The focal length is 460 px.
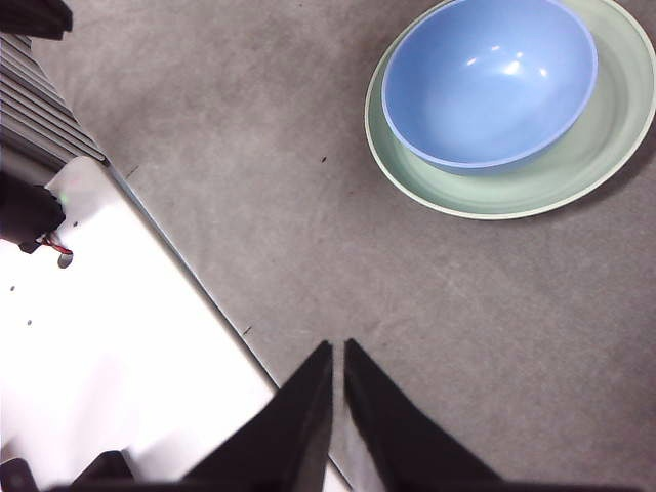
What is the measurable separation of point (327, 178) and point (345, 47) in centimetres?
13.3

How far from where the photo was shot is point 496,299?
31.5 centimetres

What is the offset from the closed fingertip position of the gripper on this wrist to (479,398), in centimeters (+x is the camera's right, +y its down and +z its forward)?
(9.1, 7.0, 17.6)

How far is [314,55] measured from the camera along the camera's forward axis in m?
0.440

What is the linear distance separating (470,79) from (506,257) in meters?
0.146

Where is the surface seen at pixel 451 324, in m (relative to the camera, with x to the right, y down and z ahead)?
(0.080, 0.055, 0.320)

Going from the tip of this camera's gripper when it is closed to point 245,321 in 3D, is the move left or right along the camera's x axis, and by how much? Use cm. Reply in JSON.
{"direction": "left", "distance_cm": 7.5}

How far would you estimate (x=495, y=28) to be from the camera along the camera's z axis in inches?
13.51

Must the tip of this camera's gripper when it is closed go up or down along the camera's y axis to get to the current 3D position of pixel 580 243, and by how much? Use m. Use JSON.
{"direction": "up", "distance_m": 0.030}

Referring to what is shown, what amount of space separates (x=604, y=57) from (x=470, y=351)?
0.786ft

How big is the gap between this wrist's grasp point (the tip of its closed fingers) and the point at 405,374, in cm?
21.1

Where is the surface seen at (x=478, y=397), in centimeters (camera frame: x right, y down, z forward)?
(9.2, 9.9, 30.0)

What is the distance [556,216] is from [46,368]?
45.2 centimetres

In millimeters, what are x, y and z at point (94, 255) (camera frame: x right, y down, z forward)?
(-234, 11, 450)

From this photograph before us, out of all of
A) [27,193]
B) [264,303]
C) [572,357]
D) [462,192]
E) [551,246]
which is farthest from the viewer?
[27,193]

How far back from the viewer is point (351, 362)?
0.107 m

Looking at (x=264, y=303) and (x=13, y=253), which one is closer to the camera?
(x=264, y=303)

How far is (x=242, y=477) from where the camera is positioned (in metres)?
0.067

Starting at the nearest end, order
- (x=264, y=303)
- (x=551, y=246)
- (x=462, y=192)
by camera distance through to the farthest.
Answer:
1. (x=551, y=246)
2. (x=462, y=192)
3. (x=264, y=303)

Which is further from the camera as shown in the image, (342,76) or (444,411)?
(342,76)

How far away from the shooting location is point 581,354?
287mm

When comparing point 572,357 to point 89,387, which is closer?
point 572,357

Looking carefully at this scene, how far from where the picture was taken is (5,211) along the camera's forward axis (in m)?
0.428

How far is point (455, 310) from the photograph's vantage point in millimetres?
322

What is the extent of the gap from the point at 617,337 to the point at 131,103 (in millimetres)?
500

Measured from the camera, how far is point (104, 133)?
0.506 metres

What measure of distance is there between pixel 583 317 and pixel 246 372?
0.789ft
